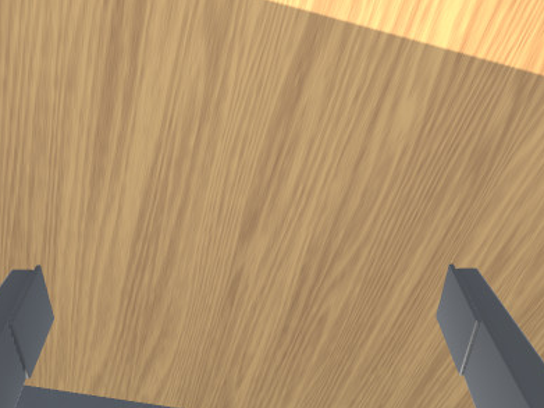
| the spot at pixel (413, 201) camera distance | 260 millimetres |
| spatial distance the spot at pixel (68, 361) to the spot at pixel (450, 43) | 252 millimetres |
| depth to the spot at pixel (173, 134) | 238 millimetres |
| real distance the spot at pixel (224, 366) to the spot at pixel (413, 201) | 143 millimetres |
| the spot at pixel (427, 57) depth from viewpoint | 224 millimetres |
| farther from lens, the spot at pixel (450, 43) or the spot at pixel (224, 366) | The spot at pixel (224, 366) |
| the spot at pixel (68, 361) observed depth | 309 millimetres |
